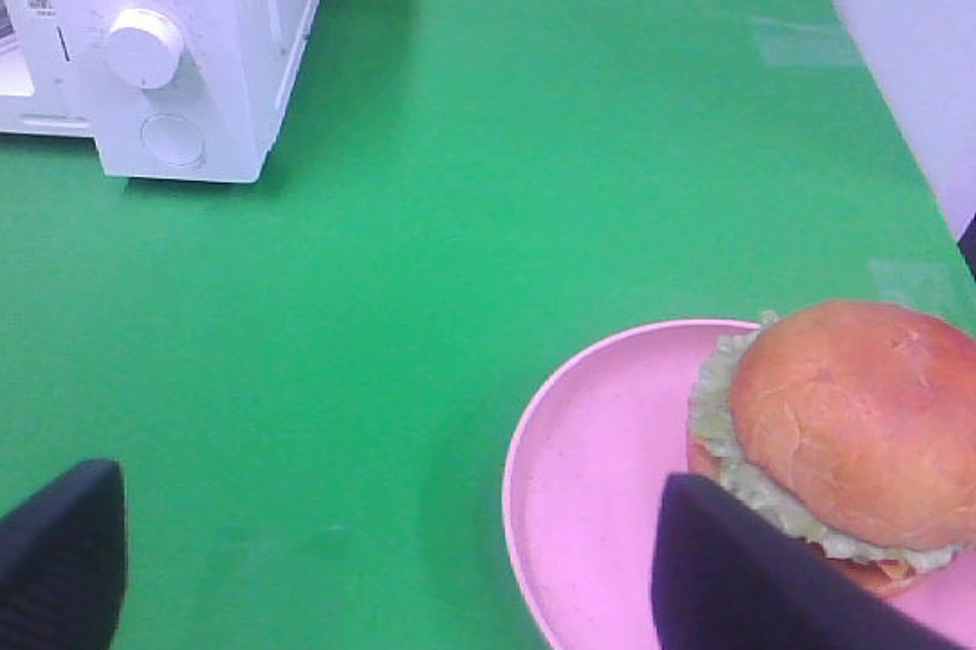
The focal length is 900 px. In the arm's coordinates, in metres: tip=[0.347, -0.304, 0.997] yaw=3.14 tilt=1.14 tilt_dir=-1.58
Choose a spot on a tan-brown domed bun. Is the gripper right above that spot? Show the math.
Tan-brown domed bun: at (861, 421)
Spot straight below the gripper: below the picture
Gap right in the picture: about 0.170 m
Gap up in the picture: about 0.127 m
Picture right, in the arm's axes = (cos(yaw), sin(yaw)) = (cos(3.14), sin(3.14)) = (-1.000, 0.002)
Picture up, in the arm's axes = (-sin(yaw), cos(yaw)) = (-0.002, -1.000)
Move = gap right * picture right + gap up * picture up = 0.170 * (-1.000, 0.002) + 0.127 * (-0.002, -1.000) = (-0.170, -0.127) m
Target = tip + move = (0.347, -0.304) + (-0.170, -0.127) = (0.177, -0.431) m
Distance to move = sqrt((-0.170)^2 + (-0.127)^2) = 0.212 m
Lined up (within 0.02 m)? 0.212 >= 0.02, so no
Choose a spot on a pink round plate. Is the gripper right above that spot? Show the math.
Pink round plate: at (599, 490)
Spot straight below the gripper: below the picture
Gap right in the picture: about 0.098 m
Gap up in the picture: about 0.153 m
Picture right, in the arm's axes = (cos(yaw), sin(yaw)) = (cos(3.14), sin(3.14)) = (-1.000, 0.002)
Picture up, in the arm's axes = (-sin(yaw), cos(yaw)) = (-0.002, -1.000)
Move = gap right * picture right + gap up * picture up = 0.098 * (-1.000, 0.002) + 0.153 * (-0.002, -1.000) = (-0.098, -0.153) m
Target = tip + move = (0.347, -0.304) + (-0.098, -0.153) = (0.249, -0.457) m
Distance to move = sqrt((-0.098)^2 + (-0.153)^2) = 0.182 m
Lined up (within 0.02 m)? 0.182 >= 0.02, so no
